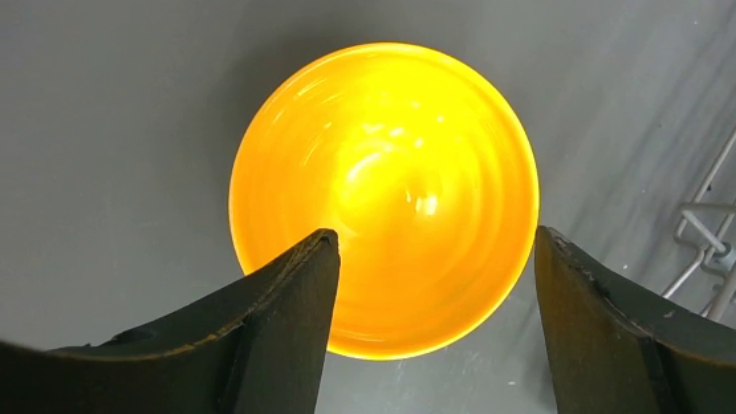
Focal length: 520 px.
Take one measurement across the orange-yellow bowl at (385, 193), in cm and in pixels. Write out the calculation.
Physical size ~ 12.3 cm
Edges: (273, 91), (502, 302)
Size in the image = sqrt((502 - 273)**2 + (302 - 91)**2) = 311 px
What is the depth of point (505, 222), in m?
0.225
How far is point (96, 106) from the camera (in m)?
0.218
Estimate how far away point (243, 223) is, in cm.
18.7
